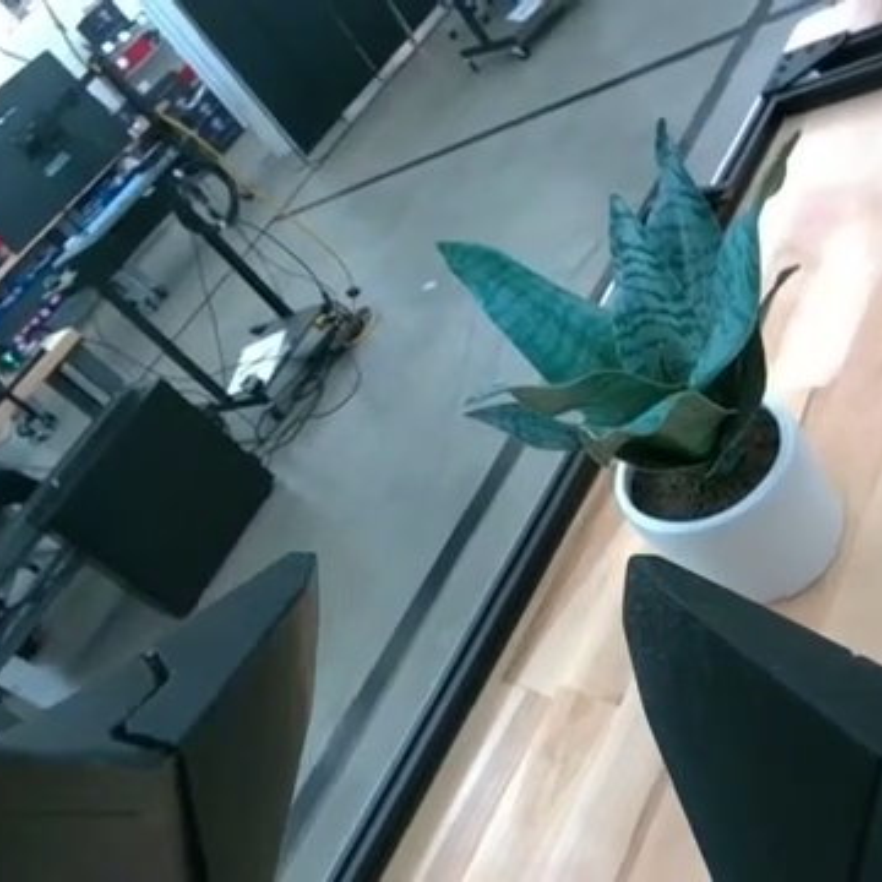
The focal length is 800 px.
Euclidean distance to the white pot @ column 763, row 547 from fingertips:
0.331 m
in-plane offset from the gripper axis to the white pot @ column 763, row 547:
right by 0.168 m, down by 0.125 m
